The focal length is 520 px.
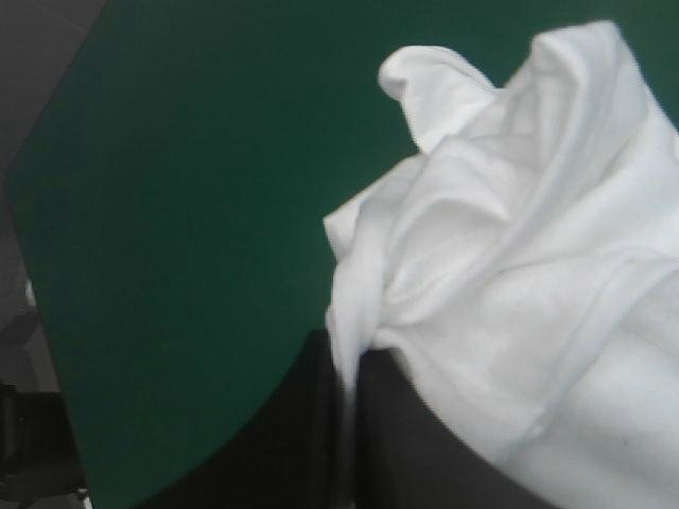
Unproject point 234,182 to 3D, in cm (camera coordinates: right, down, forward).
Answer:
(-7.3, -3.3, 37.1)

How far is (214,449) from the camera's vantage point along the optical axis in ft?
1.08

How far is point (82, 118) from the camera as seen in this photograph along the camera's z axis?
0.53 meters

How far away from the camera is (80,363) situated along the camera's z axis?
1.424 feet

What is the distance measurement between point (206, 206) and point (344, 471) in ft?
1.00

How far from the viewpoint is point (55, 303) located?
476mm

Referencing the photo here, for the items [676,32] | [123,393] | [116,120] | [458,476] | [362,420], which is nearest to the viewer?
[458,476]

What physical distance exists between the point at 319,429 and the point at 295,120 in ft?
0.94

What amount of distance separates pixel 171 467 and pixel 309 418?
12.37 inches

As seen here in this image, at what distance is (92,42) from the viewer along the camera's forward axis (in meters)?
0.55

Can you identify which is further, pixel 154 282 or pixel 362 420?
pixel 154 282

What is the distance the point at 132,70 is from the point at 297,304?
0.31 meters

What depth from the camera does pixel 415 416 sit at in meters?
0.08

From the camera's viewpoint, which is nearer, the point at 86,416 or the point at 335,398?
the point at 335,398

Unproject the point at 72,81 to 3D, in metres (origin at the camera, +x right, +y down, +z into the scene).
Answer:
(-0.279, -0.156, 0.555)

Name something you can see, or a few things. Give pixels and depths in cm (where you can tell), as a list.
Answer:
- teal-green cover (179,211): 40.2 cm
- crumpled t-shirt (510,265)

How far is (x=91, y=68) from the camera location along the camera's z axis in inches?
21.09

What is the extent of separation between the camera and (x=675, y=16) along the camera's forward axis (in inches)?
8.62
